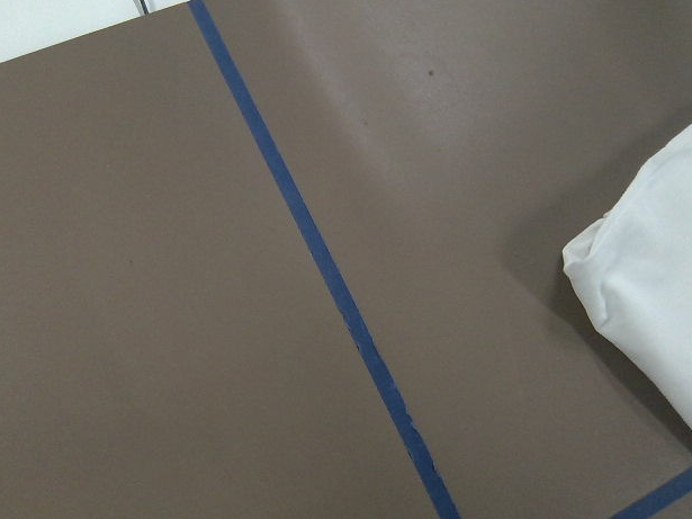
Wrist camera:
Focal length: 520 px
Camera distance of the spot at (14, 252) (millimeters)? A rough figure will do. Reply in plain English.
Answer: About 302 mm.
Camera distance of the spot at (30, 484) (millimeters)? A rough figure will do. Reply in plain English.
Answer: About 266 mm.
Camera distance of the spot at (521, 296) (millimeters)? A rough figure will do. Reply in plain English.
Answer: About 309 mm.
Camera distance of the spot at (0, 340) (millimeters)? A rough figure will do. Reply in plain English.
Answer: About 287 mm.
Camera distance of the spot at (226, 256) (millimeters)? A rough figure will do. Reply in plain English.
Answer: About 307 mm.
